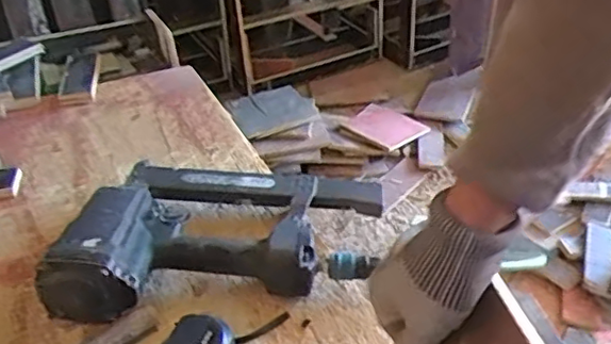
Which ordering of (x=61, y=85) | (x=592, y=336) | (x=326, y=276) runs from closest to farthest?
(x=326, y=276), (x=61, y=85), (x=592, y=336)

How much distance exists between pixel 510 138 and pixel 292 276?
30.5 cm

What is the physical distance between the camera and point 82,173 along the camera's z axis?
2.753 feet

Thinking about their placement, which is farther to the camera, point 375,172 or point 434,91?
point 434,91

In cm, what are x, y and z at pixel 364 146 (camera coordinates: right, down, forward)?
(17.0, -7.3, 188.1)

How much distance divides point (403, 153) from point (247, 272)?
4.464ft

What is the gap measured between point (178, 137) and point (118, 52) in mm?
329

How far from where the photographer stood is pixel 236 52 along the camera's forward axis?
223.8cm

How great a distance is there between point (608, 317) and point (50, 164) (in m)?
1.211

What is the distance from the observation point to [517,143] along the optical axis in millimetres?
399

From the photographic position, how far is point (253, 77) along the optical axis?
7.422ft

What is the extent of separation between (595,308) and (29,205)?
4.012 ft

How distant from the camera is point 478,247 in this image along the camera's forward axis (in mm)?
410

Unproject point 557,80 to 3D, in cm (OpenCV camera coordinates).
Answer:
(15.2, -5.5, 39.3)

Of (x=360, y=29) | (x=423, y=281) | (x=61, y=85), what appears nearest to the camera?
(x=423, y=281)

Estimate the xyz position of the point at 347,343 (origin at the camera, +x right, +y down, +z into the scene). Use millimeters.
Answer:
(40, 162, 616)

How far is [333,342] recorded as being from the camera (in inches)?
24.33

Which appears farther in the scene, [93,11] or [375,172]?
[375,172]

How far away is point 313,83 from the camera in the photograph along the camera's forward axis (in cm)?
226.9

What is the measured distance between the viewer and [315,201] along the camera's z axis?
0.751 meters

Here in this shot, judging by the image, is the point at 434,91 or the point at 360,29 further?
the point at 360,29

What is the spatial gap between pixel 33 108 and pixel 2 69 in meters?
0.091

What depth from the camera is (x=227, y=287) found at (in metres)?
0.675
